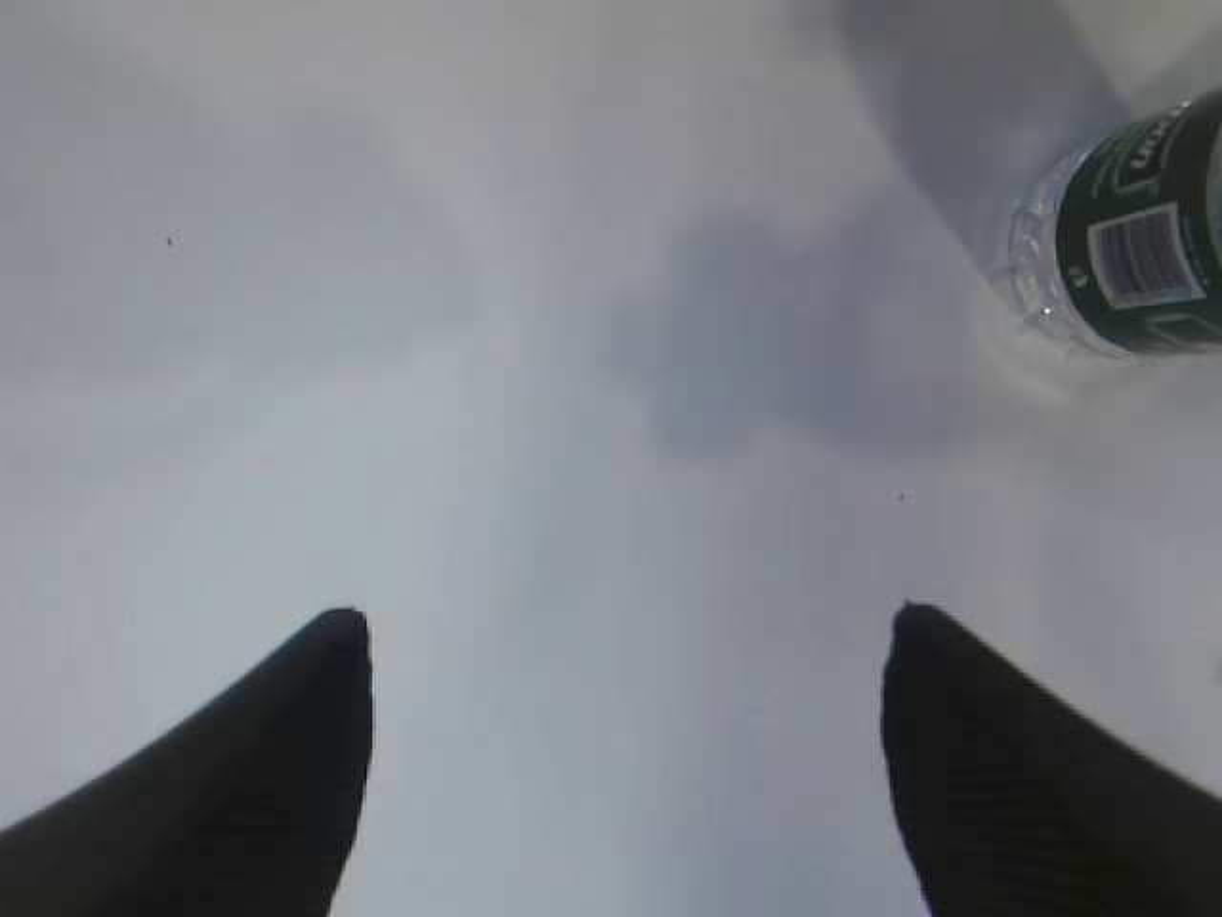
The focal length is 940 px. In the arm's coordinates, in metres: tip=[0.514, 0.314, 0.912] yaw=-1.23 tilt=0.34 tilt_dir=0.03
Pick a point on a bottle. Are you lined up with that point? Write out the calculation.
Bottle: at (1117, 230)
Where the gripper would land: (567, 523)
Error right in the image ≈ 0.119 m
Error up in the image ≈ 0.073 m
Image right, in the arm's axes = (cos(yaw), sin(yaw)) = (cos(-1.23), sin(-1.23)) = (0.334, -0.942)
Image up, in the arm's axes = (-sin(yaw), cos(yaw)) = (0.942, 0.334)
Move = error right · image right + error up · image up = 0.119 · (0.334, -0.942) + 0.073 · (0.942, 0.334) = (0.109, -0.088) m
New position = tip + move = (0.514, 0.314) + (0.109, -0.088) = (0.623, 0.226) m
Length of the move = √(0.109² + (-0.088)²) = 0.140 m
Lined up (within 0.02 m)? 0.140 ≥ 0.02, so no
